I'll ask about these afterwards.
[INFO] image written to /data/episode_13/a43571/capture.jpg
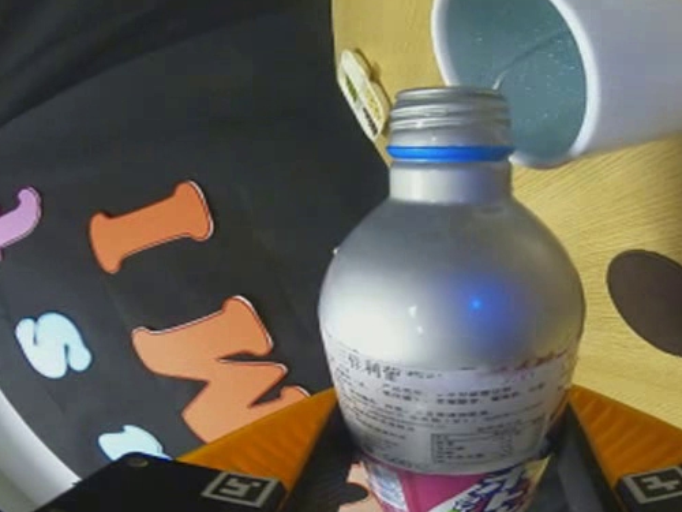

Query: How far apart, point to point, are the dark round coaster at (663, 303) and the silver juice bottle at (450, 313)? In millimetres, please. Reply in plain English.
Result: Looks like 159 millimetres.
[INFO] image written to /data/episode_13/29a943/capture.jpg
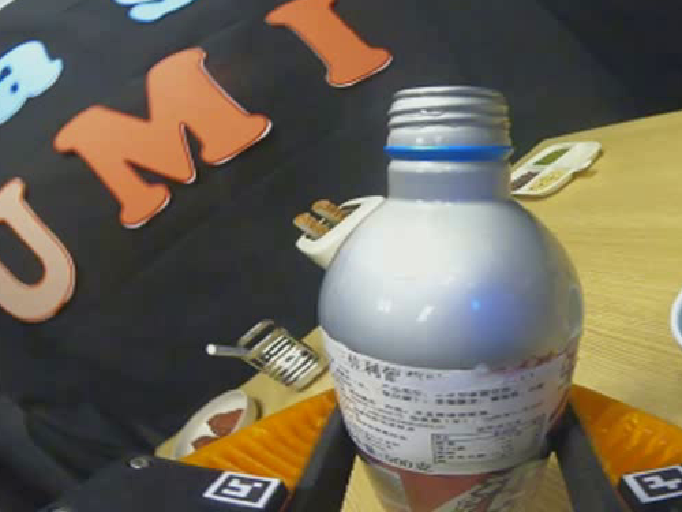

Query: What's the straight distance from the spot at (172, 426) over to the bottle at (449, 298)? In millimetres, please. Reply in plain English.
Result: They're about 831 millimetres apart.
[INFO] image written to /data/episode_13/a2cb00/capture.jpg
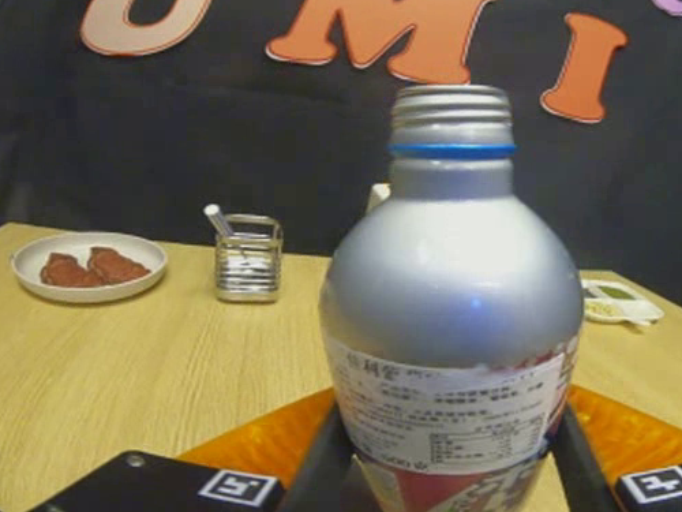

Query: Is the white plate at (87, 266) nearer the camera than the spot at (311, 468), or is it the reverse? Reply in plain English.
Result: That would be the spot at (311, 468).
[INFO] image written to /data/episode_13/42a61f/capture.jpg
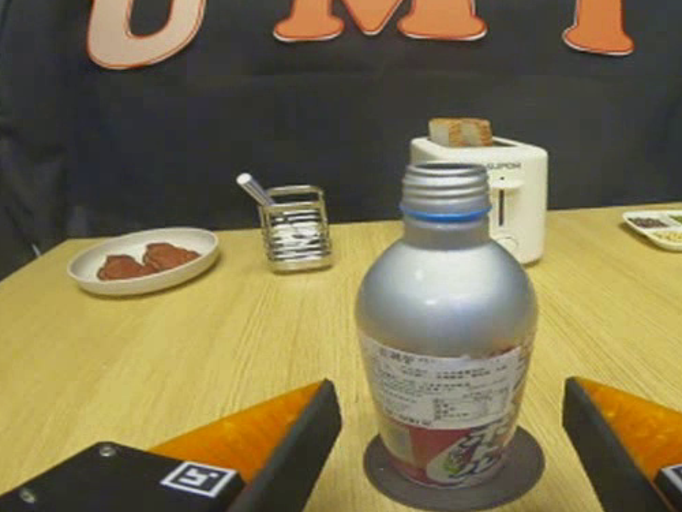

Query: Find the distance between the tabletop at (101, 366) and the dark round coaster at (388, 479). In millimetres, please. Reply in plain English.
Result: It comes to 239 millimetres.
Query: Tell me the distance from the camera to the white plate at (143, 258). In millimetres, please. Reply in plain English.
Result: That's 509 millimetres.
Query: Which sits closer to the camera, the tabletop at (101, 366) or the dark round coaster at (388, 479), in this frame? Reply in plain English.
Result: the dark round coaster
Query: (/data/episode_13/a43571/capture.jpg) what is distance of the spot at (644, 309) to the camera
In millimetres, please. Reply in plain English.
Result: It's about 191 millimetres away.
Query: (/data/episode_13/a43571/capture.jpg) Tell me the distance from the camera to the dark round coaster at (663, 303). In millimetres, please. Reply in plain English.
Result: The depth is 174 millimetres.
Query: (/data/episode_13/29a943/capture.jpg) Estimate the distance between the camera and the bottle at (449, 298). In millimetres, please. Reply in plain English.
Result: Maybe 82 millimetres.
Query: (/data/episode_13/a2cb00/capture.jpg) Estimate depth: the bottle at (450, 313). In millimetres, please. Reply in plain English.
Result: Somewhere near 83 millimetres.
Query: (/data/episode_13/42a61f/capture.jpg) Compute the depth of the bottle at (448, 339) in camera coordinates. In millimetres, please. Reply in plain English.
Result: About 132 millimetres from the camera.
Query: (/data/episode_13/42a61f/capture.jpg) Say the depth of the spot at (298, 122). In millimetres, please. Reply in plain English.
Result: I'd estimate 623 millimetres.
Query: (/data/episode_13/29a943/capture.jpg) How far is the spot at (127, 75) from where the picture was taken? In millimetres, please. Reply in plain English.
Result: Roughly 625 millimetres from the viewpoint.
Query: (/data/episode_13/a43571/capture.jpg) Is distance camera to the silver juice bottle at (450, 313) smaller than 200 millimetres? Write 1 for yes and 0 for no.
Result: 1
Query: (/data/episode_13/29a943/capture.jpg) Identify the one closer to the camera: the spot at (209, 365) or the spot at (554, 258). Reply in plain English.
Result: The spot at (554, 258), by the look of it.
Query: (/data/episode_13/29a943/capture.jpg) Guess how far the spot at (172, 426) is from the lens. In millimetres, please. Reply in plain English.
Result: Close to 746 millimetres.
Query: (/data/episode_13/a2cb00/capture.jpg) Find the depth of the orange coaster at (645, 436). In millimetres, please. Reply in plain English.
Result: 84 millimetres, roughly.
